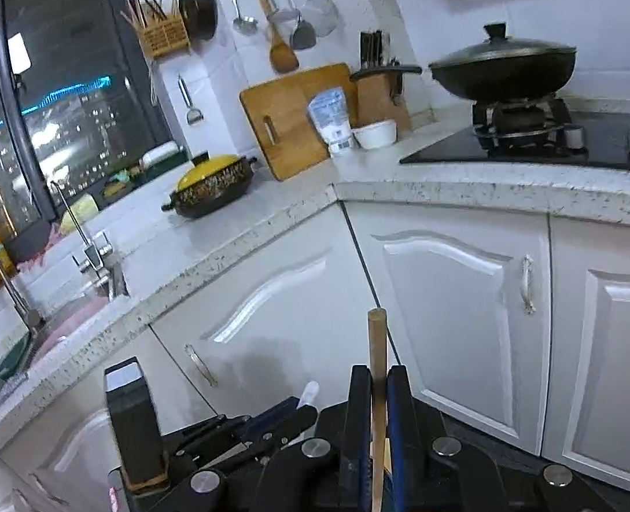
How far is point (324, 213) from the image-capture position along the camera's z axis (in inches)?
29.76

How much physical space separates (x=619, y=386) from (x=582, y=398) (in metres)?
0.093

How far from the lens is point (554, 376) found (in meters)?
0.520

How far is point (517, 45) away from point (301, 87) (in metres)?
0.633

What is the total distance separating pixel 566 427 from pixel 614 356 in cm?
25.8

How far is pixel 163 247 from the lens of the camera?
2.796 ft

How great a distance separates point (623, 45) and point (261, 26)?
984 millimetres

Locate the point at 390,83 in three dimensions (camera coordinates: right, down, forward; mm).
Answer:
(196, -494, 914)

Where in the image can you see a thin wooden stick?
[376, 420]

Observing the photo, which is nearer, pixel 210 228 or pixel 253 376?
pixel 253 376

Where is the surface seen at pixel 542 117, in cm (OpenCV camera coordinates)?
(45.7, -30.3, 59.3)

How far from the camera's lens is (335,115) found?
0.952m

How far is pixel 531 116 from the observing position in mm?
601

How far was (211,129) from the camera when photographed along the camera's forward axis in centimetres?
112.8

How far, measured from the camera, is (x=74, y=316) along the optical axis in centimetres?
66.7

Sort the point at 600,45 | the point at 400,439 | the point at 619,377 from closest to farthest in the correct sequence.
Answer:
the point at 400,439 → the point at 619,377 → the point at 600,45

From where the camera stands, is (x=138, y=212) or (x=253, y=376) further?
(x=138, y=212)

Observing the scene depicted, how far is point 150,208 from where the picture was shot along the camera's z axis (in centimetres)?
105.7
